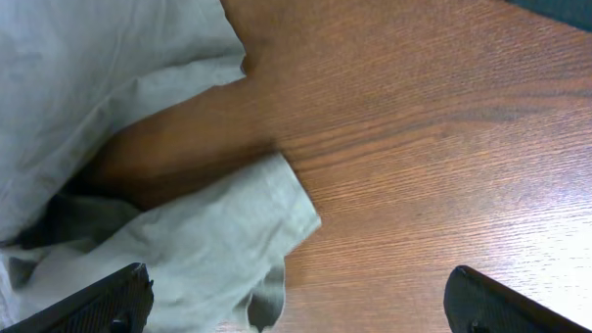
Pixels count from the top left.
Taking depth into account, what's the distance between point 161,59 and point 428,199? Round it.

About 26 cm

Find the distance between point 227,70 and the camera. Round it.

About 27 cm

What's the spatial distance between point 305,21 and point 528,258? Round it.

About 24 cm

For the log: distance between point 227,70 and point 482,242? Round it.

About 24 cm

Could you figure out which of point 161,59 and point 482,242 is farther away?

Point 161,59

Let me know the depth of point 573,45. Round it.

About 20 cm

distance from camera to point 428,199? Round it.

About 24 cm

